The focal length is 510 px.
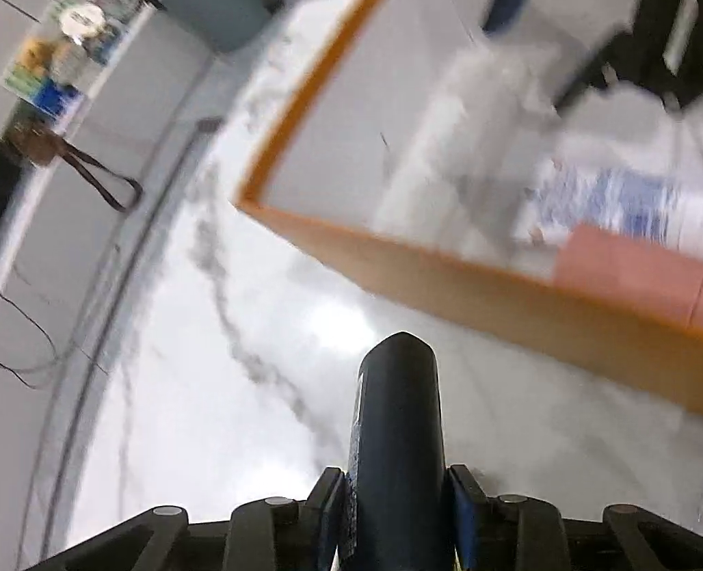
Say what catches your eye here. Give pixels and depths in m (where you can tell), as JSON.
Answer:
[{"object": "orange-rimmed white box", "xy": [466, 297]}, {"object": "dark blue cylindrical bottle", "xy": [397, 448], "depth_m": 0.124}]

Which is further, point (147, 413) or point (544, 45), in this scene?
point (147, 413)

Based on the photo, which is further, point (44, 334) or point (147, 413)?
point (44, 334)

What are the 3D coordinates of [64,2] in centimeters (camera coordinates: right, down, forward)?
(-100.4, -101.4, 137.6)

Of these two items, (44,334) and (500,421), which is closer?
(500,421)

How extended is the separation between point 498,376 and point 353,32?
211 mm

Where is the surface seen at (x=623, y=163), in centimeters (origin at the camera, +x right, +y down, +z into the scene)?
(13.6, -6.7, 23.1)

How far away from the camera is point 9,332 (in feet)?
4.276

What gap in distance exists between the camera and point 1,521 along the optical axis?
128.8 centimetres

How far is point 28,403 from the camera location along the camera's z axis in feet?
4.480

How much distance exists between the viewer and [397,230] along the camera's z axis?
0.976 ft

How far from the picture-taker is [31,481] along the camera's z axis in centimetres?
137.9

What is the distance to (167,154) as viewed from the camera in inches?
59.86

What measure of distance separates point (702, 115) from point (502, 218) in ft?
0.414

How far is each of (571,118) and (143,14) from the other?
1.641 metres

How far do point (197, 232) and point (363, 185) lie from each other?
192 millimetres

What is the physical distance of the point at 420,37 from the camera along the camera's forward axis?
12.67 inches

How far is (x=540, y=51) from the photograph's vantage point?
0.289 meters
